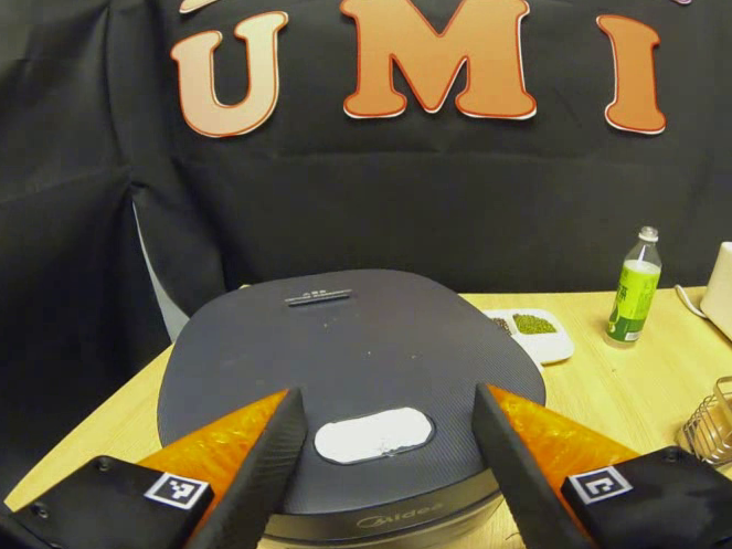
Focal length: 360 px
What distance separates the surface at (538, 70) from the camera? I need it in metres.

approx. 0.462 m

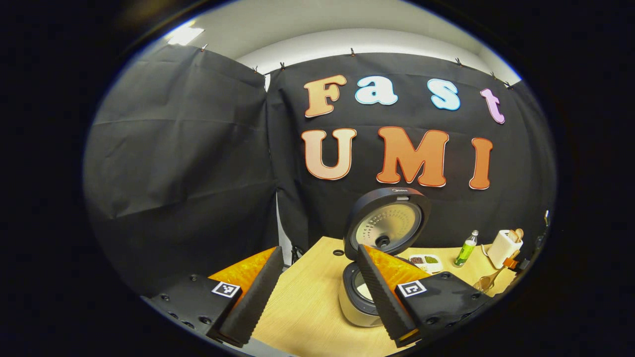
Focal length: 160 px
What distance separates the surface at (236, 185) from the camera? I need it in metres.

approx. 0.789 m

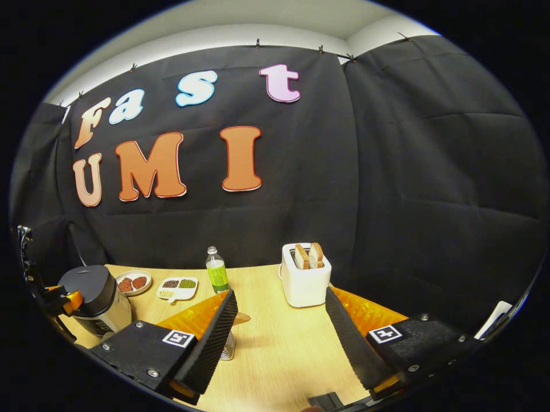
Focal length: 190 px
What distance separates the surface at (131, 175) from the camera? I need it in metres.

approx. 0.625 m

